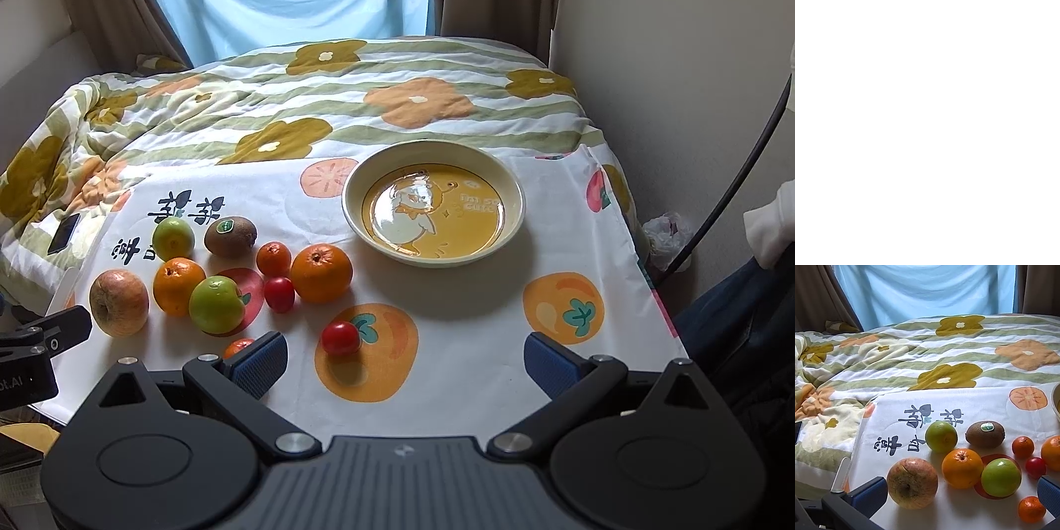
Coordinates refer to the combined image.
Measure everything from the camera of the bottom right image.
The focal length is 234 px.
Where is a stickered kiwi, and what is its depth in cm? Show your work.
Location: (985, 434)
Edges: (965, 434), (1005, 434)
Span in pixels = 1005 − 965 = 40 px
True span ≈ 6.7 cm
Distance = focal length × true span ÷ span in pixels = 234 × 6.7 ÷ 40 = 39.2 cm
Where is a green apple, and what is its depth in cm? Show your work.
Location: (1001, 478)
Edges: (989, 495), (1013, 460)
Span in pixels = √((1013 − 989)² + (495 − 460)²) = 42 px
True span ≈ 5.9 cm
Distance = focal length × true span ÷ span in pixels = 234 × 5.9 ÷ 42 = 32.9 cm
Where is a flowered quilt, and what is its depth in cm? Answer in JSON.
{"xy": [935, 356], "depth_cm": 103.4}
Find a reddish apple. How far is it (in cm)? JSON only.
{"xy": [912, 483], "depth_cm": 28.7}
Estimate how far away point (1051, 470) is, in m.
0.350
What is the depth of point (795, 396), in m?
0.817
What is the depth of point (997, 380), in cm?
83.1
